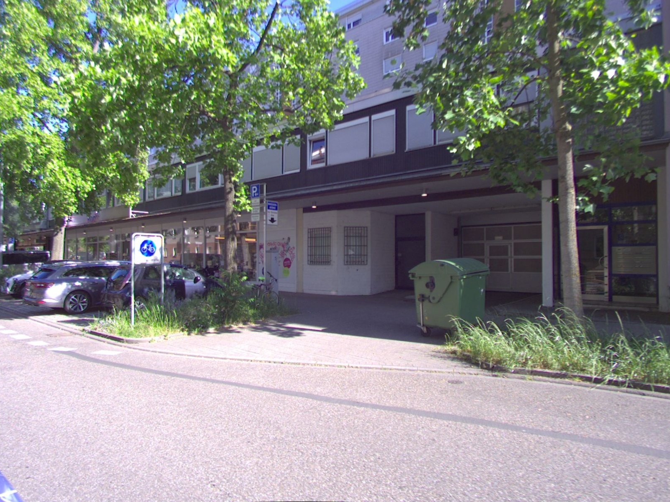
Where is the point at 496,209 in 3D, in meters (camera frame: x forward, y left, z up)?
(15.68, -5.85, 1.47)

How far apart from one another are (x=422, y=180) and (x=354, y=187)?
4.29m

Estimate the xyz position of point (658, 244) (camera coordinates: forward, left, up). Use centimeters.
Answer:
(1095, -796, 15)

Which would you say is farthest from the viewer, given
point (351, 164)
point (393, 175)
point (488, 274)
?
point (351, 164)

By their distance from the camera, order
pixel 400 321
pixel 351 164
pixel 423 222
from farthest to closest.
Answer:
pixel 423 222 → pixel 351 164 → pixel 400 321

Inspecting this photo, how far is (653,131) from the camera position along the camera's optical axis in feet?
34.7

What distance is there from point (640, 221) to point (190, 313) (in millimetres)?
11398

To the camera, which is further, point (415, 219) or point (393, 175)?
point (415, 219)

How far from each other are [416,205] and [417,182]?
3119 mm

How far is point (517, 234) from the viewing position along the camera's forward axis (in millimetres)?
17494

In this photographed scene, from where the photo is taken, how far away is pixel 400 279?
58.7 ft

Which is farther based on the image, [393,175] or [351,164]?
[351,164]

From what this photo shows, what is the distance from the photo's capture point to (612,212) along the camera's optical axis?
15.6 metres

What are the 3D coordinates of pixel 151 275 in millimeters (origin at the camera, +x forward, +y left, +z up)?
(9078, 4098, -535)

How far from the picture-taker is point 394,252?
59.0 feet

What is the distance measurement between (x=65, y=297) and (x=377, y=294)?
10804 millimetres

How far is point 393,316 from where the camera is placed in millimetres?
10619

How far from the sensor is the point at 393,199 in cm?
1483

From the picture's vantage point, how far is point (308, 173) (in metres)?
17.3

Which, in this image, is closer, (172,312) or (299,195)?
(172,312)

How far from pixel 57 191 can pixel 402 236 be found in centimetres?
1466

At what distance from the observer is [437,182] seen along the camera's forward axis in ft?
39.8

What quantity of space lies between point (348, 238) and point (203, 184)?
11.5 m
